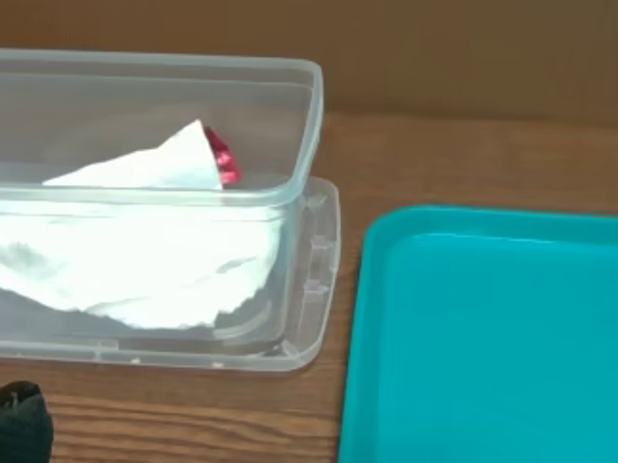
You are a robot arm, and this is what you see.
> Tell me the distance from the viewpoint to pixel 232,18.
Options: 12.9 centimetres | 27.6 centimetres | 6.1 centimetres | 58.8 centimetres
58.8 centimetres
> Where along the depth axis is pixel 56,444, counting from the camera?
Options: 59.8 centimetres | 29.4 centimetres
29.4 centimetres
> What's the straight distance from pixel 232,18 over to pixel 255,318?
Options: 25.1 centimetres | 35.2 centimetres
35.2 centimetres
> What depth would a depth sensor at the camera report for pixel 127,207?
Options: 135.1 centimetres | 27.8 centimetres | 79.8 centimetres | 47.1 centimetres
27.8 centimetres
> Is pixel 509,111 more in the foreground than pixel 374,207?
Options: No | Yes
No
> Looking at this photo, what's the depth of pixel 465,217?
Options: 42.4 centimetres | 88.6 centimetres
42.4 centimetres
